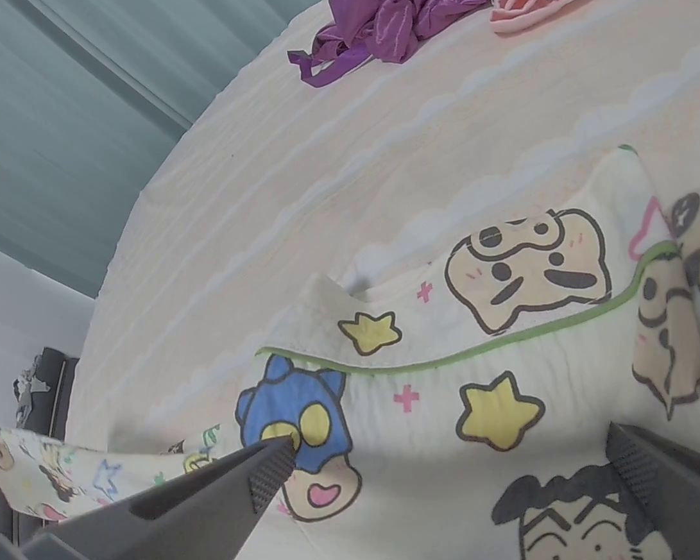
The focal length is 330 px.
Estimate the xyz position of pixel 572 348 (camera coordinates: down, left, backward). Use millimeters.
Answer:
(17, -53, -67)

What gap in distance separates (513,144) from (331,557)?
16.6cm

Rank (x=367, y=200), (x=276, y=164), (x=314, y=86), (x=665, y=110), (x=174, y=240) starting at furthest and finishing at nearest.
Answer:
(x=174, y=240) > (x=314, y=86) > (x=276, y=164) > (x=367, y=200) > (x=665, y=110)

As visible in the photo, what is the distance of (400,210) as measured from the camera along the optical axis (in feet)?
0.487

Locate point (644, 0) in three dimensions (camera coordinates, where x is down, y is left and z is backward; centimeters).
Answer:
(-15.6, -14.6, -9.7)

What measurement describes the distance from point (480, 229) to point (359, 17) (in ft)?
0.800

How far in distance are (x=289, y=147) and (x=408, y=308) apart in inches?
8.75

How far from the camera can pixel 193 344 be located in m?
0.242

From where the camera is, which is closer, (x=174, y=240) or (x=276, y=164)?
(x=276, y=164)

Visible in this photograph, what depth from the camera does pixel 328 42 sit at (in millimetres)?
328

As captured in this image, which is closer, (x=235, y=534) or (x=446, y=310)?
(x=235, y=534)

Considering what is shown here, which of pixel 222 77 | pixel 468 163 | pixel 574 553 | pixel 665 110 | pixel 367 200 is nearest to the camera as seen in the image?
pixel 574 553

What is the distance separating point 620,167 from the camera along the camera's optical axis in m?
0.074

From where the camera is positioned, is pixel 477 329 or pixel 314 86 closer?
pixel 477 329

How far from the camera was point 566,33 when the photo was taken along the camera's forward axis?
12.6 cm

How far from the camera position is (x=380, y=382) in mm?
104

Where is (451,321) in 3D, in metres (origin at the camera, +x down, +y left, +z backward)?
(0.014, -0.032, -0.103)

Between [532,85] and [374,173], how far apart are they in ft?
0.304

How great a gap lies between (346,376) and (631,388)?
0.082 meters

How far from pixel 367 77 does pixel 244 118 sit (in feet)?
1.014

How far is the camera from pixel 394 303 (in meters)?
0.117

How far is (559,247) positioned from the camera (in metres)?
0.083

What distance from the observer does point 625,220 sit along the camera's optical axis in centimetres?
7.0
